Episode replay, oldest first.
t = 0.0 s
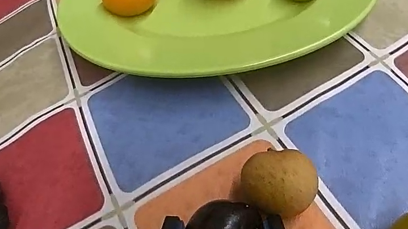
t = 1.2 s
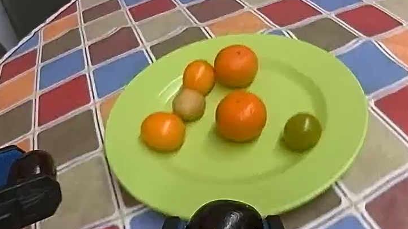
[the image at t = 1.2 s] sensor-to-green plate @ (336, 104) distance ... 278 millimetres
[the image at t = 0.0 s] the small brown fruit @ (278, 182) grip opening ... 28 millimetres
